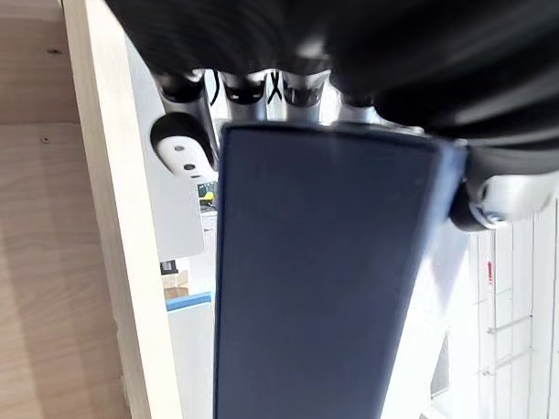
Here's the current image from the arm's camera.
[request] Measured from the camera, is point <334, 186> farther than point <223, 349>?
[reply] No.
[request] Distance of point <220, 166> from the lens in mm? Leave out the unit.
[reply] 81
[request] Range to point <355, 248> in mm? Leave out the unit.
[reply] 71
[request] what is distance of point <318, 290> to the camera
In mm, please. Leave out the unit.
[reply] 79
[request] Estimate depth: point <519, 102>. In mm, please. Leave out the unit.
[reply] 51
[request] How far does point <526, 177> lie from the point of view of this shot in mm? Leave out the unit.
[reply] 65
